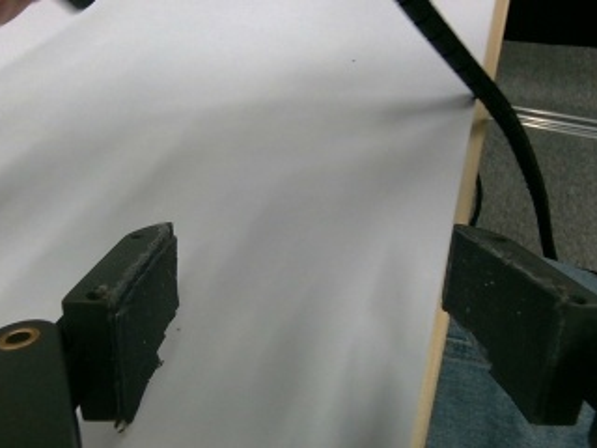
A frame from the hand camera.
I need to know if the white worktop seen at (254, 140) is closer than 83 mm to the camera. no
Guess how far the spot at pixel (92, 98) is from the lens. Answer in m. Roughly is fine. 0.23 m
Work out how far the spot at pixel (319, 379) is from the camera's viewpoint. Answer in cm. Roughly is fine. 13 cm
